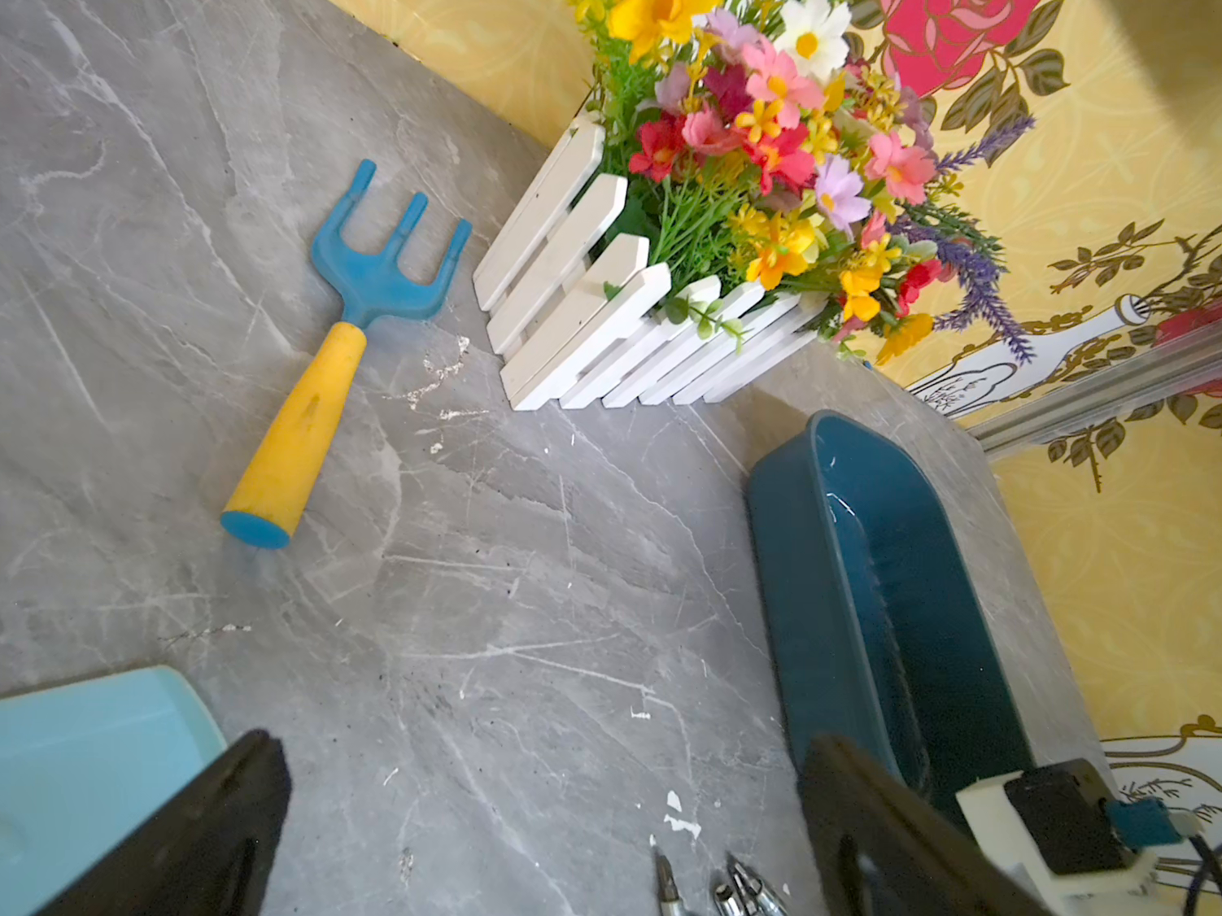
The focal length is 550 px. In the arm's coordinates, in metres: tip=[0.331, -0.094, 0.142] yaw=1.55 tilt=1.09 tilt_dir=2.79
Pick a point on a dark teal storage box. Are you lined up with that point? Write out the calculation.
Dark teal storage box: pixel (886, 660)
Spot straight below the gripper: (334, 778)
Gap right in the image ≈ 0.391 m
Gap up in the image ≈ 0.074 m
Image right, in the arm's axes = (cos(yaw), sin(yaw)) = (cos(1.55), sin(1.55)) = (0.021, 1.000)
Image up, in the arm's axes = (-sin(yaw), cos(yaw)) = (-1.000, 0.021)
Move = gap right * image right + gap up * image up = 0.391 * (0.021, 1.000) + 0.074 * (-1.000, 0.021) = (-0.066, 0.393) m
Goal = tip + move = (0.331, -0.094) + (-0.066, 0.393) = (0.265, 0.299) m
Distance to move = sqrt((-0.066)^2 + 0.393^2) = 0.399 m
Lined up (within 0.02 m)? 0.399 >= 0.02, so no
